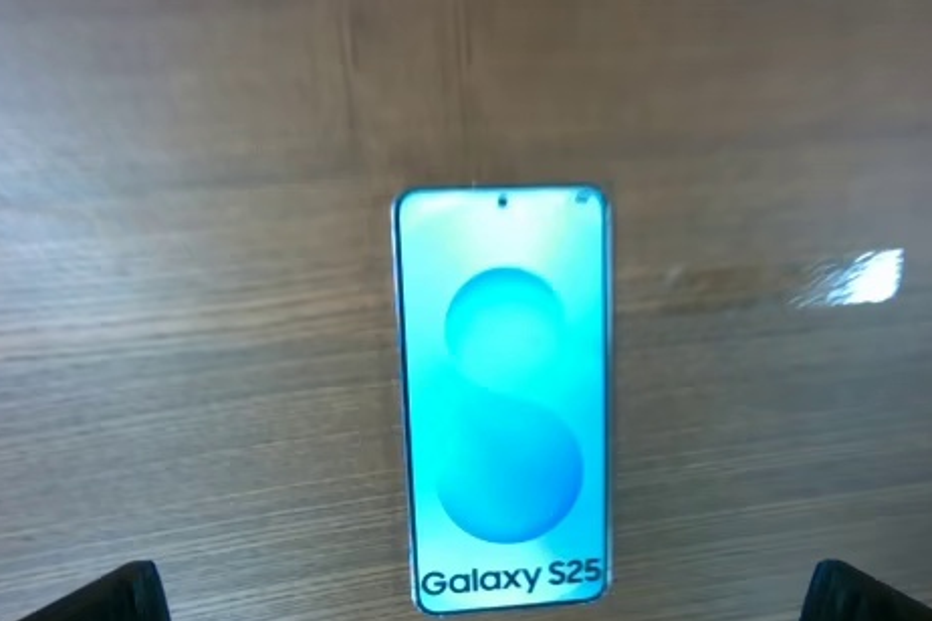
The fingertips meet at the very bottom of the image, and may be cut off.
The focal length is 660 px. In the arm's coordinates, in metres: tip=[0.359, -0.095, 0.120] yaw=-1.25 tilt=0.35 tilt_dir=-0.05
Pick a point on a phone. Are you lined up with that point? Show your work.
Phone: at (503, 303)
Where the gripper would land: (437, 420)
Error right in the image ≈ 0.021 m
Error up in the image ≈ 0.038 m
Image right, in the arm's axes = (cos(yaw), sin(yaw)) = (cos(-1.25), sin(-1.25)) = (0.315, -0.949)
Image up, in the arm's axes = (-sin(yaw), cos(yaw)) = (0.949, 0.315)
Move = error right × image right + error up × image up = 0.021 × (0.315, -0.949) + 0.038 × (0.949, 0.315) = (0.043, -0.008) m
Target = tip + move = (0.359, -0.095) + (0.043, -0.008) = (0.402, -0.103) m
Length of the move = √(0.043² + (-0.008)²) = 0.044 m
Lined up (within 0.02 m)? 0.044 ≥ 0.02, so no
